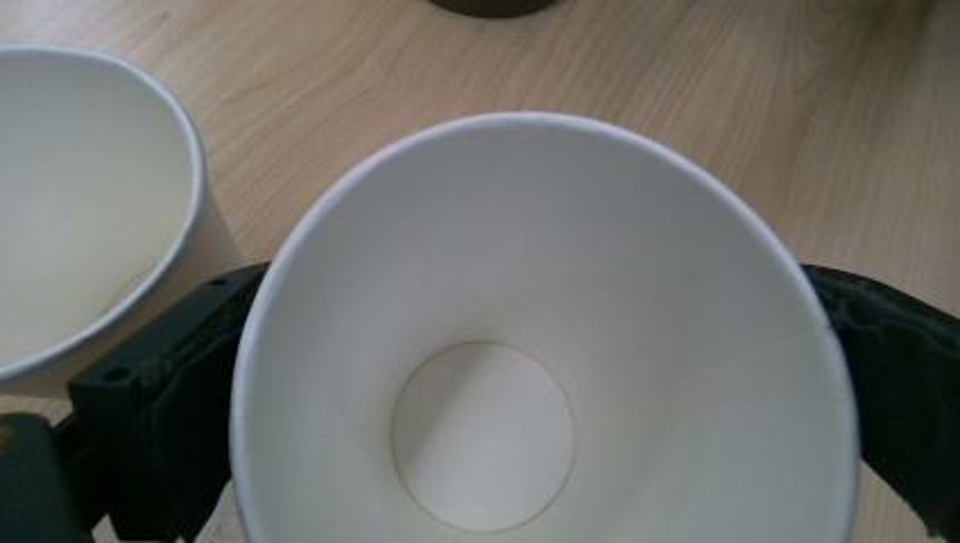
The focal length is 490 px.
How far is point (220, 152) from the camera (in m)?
0.202
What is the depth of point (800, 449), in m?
0.069
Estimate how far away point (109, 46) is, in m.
0.218
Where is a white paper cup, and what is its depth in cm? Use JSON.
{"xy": [542, 367], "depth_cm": 13.4}
